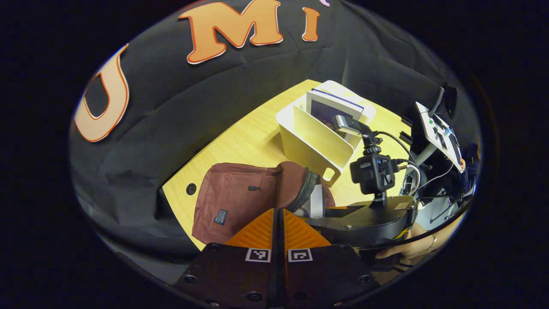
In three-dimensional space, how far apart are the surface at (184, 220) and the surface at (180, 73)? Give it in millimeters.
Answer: Roughly 585 millimeters
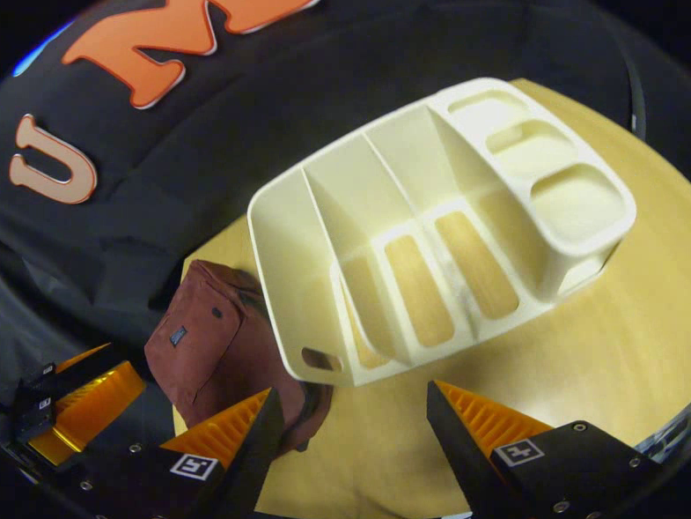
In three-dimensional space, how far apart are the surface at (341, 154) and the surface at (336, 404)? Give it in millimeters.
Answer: Roughly 367 millimeters
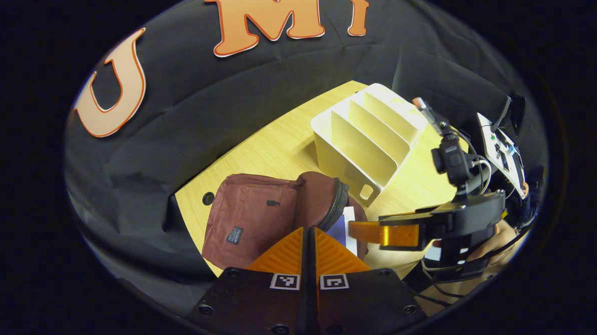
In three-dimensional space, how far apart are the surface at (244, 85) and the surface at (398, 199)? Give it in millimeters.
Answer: Roughly 627 millimeters
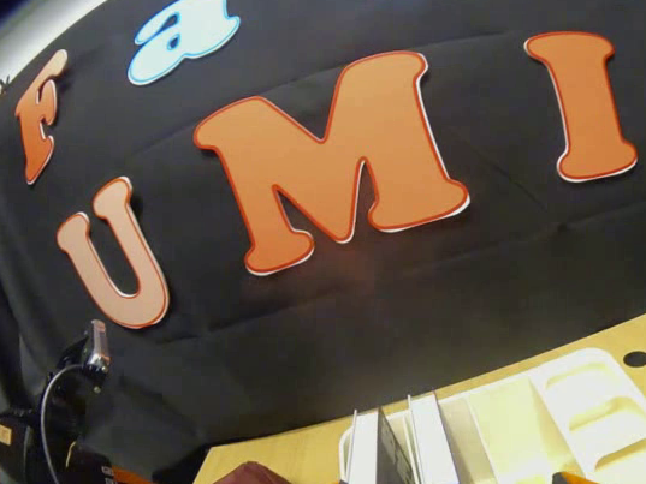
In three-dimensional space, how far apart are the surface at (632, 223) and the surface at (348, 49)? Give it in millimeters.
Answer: Roughly 574 millimeters
